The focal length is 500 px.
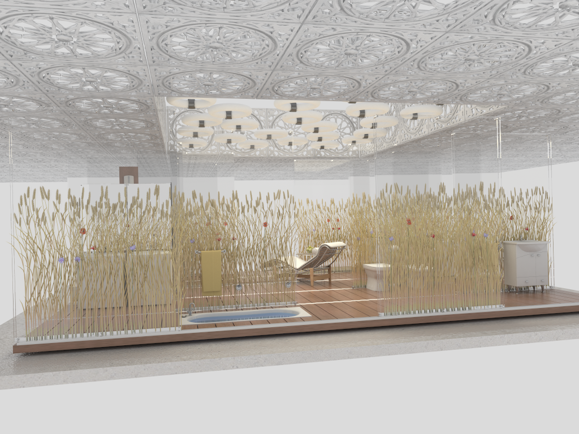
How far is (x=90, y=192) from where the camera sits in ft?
18.7

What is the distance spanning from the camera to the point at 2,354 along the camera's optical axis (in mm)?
5682

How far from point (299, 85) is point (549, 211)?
17.3 ft

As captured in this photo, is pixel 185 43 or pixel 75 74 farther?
pixel 75 74

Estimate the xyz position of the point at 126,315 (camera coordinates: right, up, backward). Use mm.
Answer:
(-1872, -1136, -5775)

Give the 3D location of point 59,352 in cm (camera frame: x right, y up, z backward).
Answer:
(-262, -154, -570)

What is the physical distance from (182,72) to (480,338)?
4533mm

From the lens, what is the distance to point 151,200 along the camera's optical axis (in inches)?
230

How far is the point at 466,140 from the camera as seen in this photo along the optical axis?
22.0 ft

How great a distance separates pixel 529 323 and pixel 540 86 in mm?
3035

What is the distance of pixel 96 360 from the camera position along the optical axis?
534 cm

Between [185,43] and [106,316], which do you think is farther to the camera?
[106,316]

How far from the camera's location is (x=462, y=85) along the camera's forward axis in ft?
19.0

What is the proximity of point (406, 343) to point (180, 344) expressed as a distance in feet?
8.69

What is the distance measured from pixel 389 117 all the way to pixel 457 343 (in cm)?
292

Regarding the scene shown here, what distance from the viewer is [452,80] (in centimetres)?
558

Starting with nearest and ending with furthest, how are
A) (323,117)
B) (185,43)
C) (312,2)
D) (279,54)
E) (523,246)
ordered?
(312,2), (185,43), (279,54), (523,246), (323,117)

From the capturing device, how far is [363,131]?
10.4 m

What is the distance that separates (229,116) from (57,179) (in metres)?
3.42

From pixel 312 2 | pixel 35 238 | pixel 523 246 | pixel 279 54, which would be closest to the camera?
pixel 312 2

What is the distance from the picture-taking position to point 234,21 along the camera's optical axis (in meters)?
3.76

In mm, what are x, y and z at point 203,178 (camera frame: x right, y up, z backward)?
(-1238, 556, -7201)

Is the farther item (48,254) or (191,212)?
(191,212)
